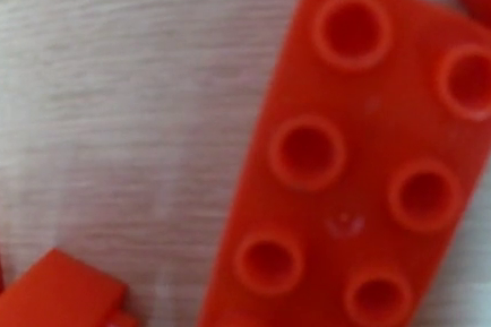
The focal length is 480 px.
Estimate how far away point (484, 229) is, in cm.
8.5
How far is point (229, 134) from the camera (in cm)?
8.1
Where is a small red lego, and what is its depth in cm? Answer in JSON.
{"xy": [390, 93], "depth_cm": 5.7}
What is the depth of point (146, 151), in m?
0.082
